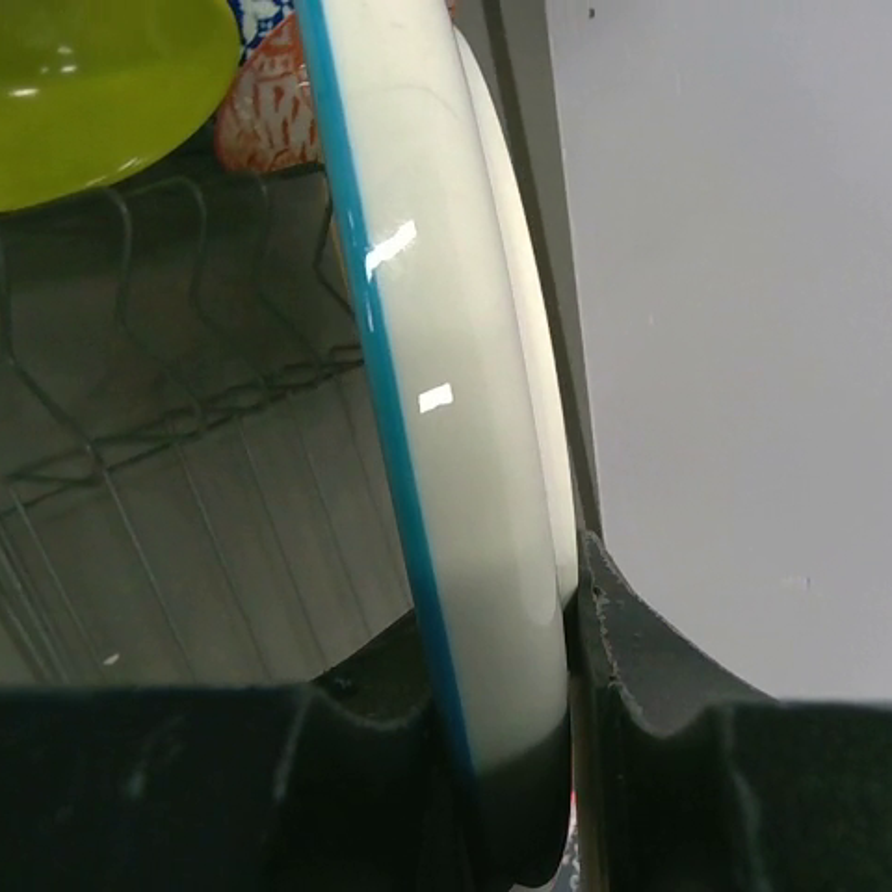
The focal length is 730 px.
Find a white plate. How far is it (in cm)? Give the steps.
Position in the image: (413, 196)
Opposite edges: (384, 448), (533, 418)
Apparent size = √((533 - 384)² + (448 - 418)²) = 152 px
Real size ≈ 1.5 cm
Depth = focal length · real size / apparent size = 730 · 1.5 / 152 = 7.2 cm
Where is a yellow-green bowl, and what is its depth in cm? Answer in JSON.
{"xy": [82, 91], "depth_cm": 22.7}
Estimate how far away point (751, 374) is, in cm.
53.6
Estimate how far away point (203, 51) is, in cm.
22.6
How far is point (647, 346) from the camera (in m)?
0.58
